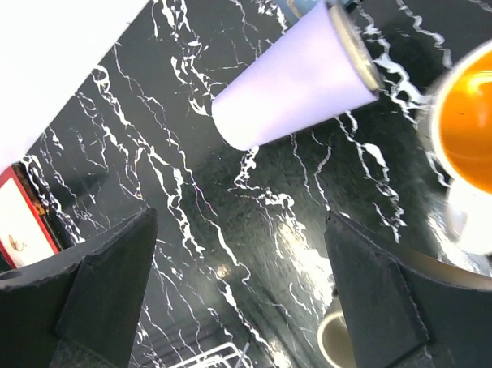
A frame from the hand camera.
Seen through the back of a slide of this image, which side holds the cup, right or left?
left
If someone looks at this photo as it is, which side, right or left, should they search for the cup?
right
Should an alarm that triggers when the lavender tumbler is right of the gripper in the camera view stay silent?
no
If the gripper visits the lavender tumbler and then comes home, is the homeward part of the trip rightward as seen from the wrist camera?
no
